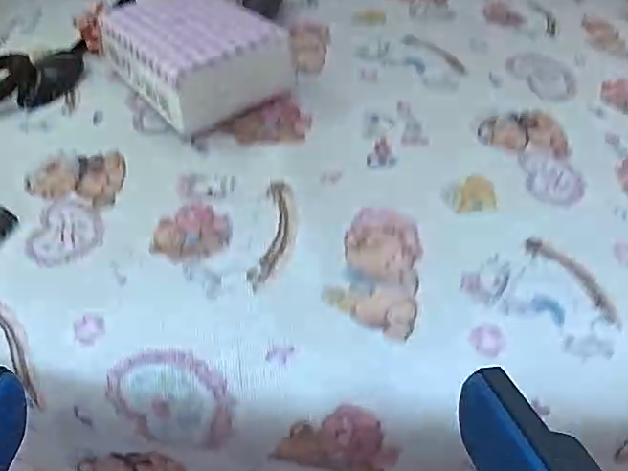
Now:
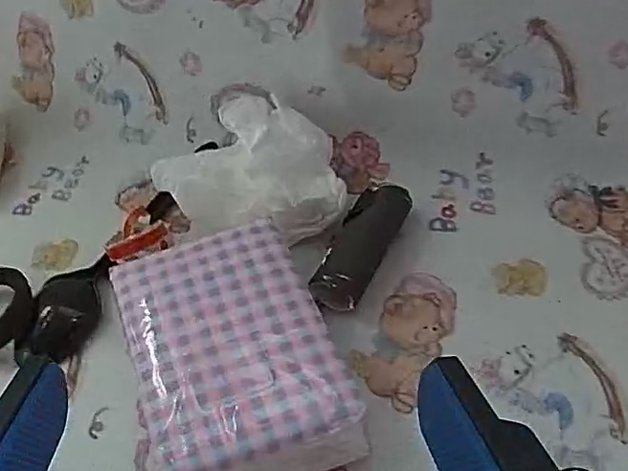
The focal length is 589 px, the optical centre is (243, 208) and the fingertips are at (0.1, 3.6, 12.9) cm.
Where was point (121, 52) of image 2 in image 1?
out of view
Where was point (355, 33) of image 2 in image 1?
out of view
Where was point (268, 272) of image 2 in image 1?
out of view
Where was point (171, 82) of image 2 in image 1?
out of view
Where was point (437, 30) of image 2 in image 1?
out of view
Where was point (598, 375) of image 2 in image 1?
[437, 51]
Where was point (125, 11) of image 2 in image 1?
out of view
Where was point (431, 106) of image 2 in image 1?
out of view
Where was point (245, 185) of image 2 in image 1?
out of view
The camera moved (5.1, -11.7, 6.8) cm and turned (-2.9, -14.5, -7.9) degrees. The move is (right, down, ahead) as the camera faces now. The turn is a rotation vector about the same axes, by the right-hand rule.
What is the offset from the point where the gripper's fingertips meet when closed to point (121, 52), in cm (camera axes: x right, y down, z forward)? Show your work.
Match in image 1: out of view, so can't triangulate
Depth by eye ≈ 24.3 cm
Right of the camera ≈ -5.3 cm
Down from the camera ≈ -6.7 cm
From the fingertips = (right, down, depth) − fingertips = (-5.3, -6.7, 24.3) − (0.1, 3.6, 12.9) = (-5.4, -10.3, 11.4) cm
Between the fingers? no
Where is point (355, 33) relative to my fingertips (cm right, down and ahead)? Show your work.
Match in image 1: out of view, so can't triangulate
Depth by eye ≈ 20.0 cm
Right of the camera ≈ 4.0 cm
Down from the camera ≈ -6.2 cm
From the fingertips = (right, down, depth) − fingertips = (4.0, -6.2, 20.0) − (0.1, 3.6, 12.9) = (3.9, -9.8, 7.1) cm
Between the fingers? no
